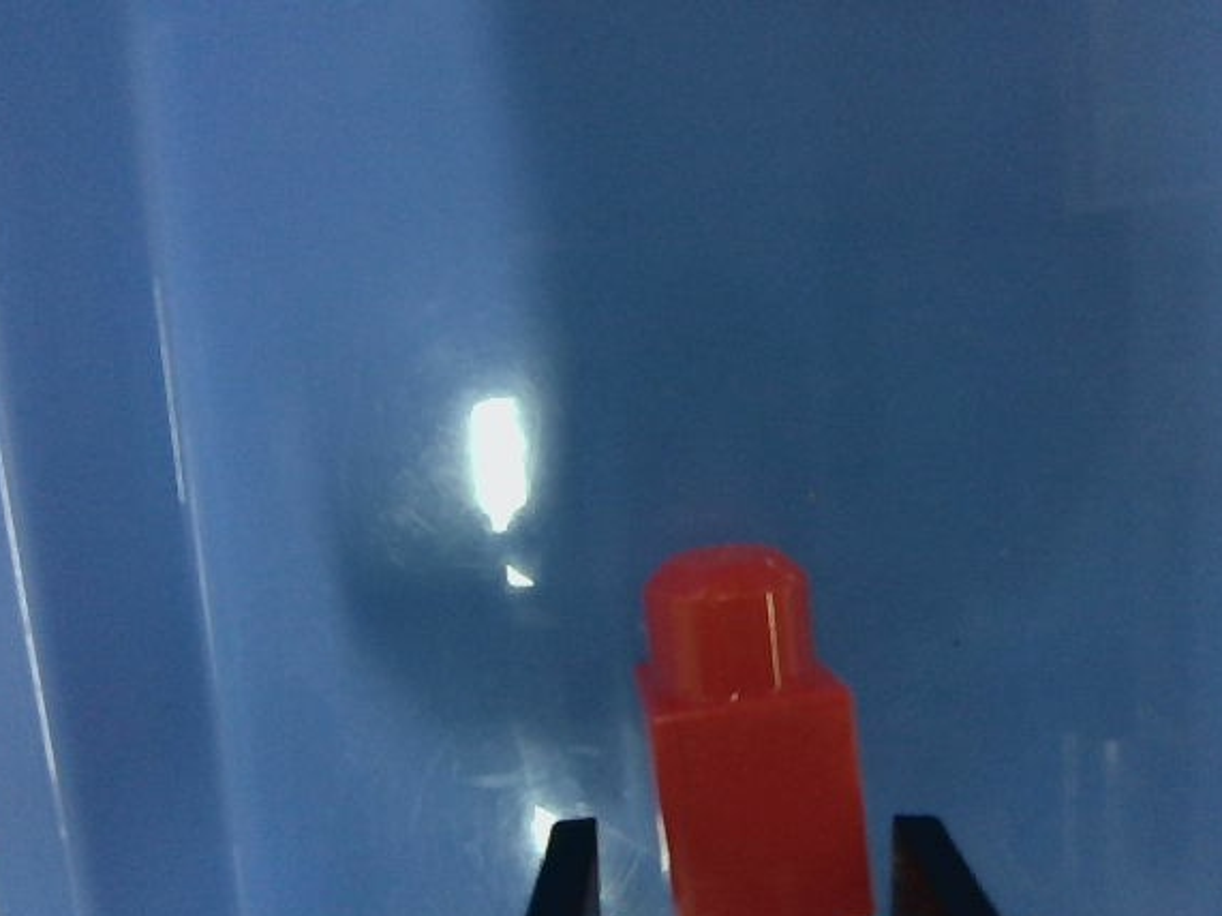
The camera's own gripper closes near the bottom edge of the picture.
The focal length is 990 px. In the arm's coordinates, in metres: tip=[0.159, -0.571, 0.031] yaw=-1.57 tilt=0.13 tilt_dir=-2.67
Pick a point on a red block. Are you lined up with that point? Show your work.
Red block: at (754, 773)
Where the gripper would land: (743, 872)
Gap right in the picture ~ 0.001 m
Gap up in the picture ~ 0.017 m
Picture right, in the arm's axes = (cos(yaw), sin(yaw)) = (cos(-1.57), sin(-1.57)) = (0.001, -1.000)
Picture up, in the arm's axes = (-sin(yaw), cos(yaw)) = (1.000, 0.001)
Move = gap right * picture right + gap up * picture up = 0.001 * (0.001, -1.000) + 0.017 * (1.000, 0.001) = (0.017, -0.001) m
New position = tip + move = (0.159, -0.571) + (0.017, -0.001) = (0.176, -0.572) m
Length of the move = sqrt(0.017**2 + (-0.001)**2) = 0.017 m
Lined up (within 0.02 m)? 0.017 < 0.02, so yes
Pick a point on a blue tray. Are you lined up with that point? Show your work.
Blue tray: at (298, 322)
Where the gripper would land: (743, 872)
Gap right in the picture ~ -0.074 m
Gap up in the picture ~ 0.088 m
Picture right, in the arm's axes = (cos(yaw), sin(yaw)) = (cos(-1.57), sin(-1.57)) = (0.001, -1.000)
Picture up, in the arm's axes = (-sin(yaw), cos(yaw)) = (1.000, 0.001)
Move = gap right * picture right + gap up * picture up = -0.074 * (0.001, -1.000) + 0.088 * (1.000, 0.001) = (0.088, 0.074) m
New position = tip + move = (0.159, -0.571) + (0.088, 0.074) = (0.247, -0.497) m
Length of the move = sqrt(0.088**2 + 0.074**2) = 0.115 m
Lined up (within 0.02 m)? 0.115 >= 0.02, so no
